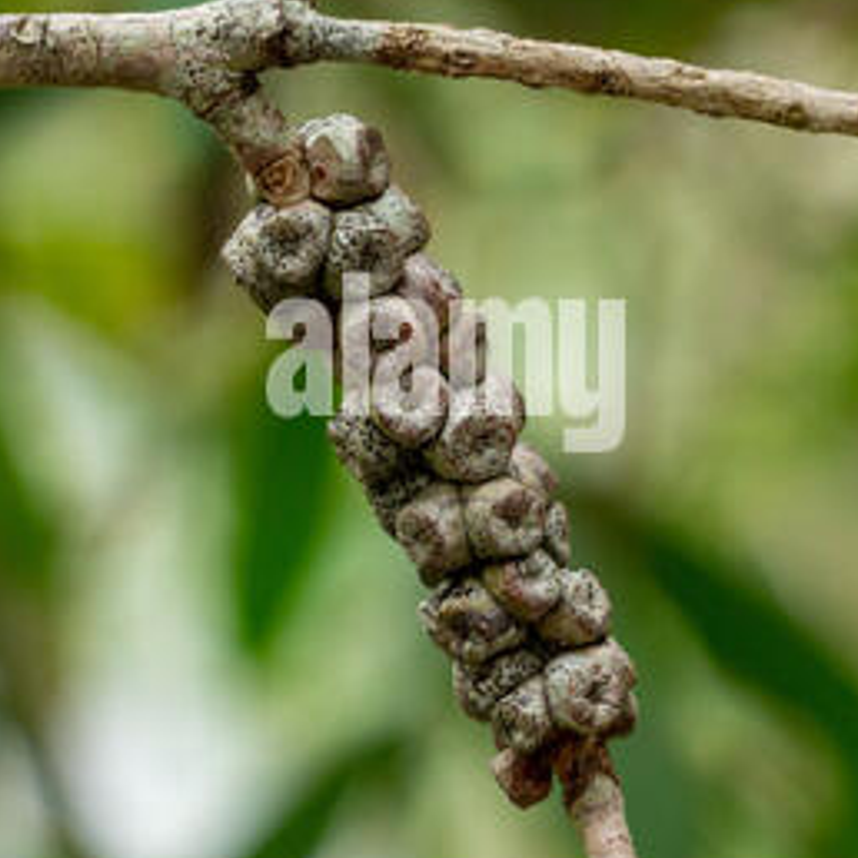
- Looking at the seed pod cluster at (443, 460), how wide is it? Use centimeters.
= 0.7
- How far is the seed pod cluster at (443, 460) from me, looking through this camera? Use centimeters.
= 14.7
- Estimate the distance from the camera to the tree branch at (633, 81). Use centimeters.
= 14.3
